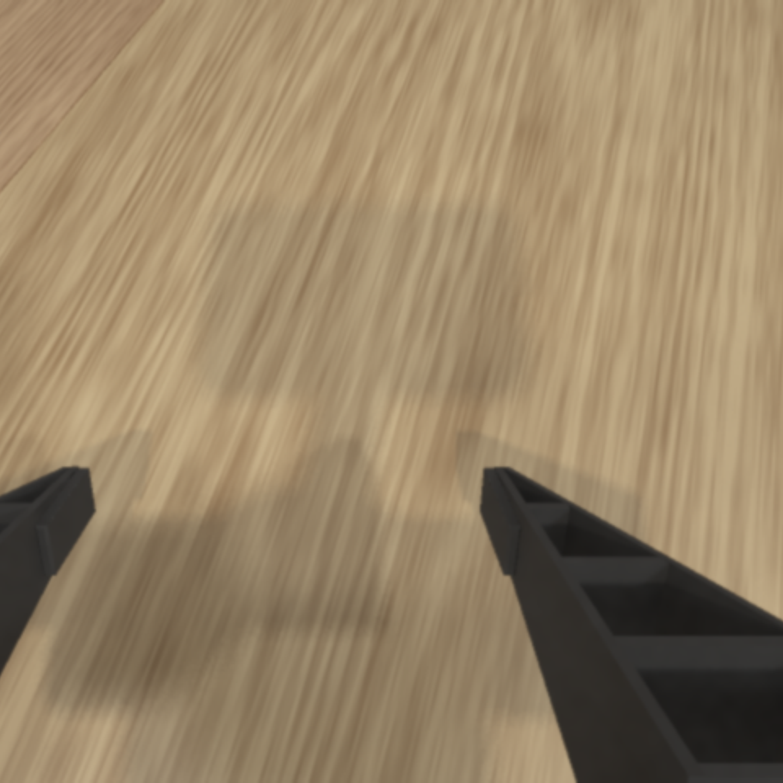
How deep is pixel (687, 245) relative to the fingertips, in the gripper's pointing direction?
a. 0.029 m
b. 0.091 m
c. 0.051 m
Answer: b
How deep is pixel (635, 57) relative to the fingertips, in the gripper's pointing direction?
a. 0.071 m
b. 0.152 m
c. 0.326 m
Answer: b
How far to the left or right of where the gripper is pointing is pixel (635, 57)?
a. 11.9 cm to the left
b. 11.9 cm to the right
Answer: b
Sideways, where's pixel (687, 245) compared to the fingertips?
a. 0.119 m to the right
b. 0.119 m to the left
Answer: a
